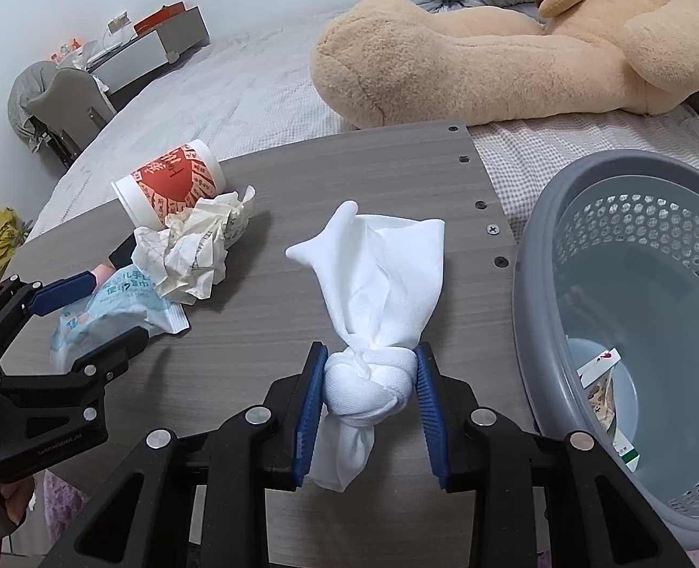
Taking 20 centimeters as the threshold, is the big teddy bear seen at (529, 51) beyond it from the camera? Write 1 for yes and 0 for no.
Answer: 1
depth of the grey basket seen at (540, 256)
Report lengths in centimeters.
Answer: Its depth is about 13.6 centimeters.
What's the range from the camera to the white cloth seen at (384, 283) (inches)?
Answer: Its depth is about 5.0 inches.
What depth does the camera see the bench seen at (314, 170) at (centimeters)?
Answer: 25.0 centimeters from the camera.
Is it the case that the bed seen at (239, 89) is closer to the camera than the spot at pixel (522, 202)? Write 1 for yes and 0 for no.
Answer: 0
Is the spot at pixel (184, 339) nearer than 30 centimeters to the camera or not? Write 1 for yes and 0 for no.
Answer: 1
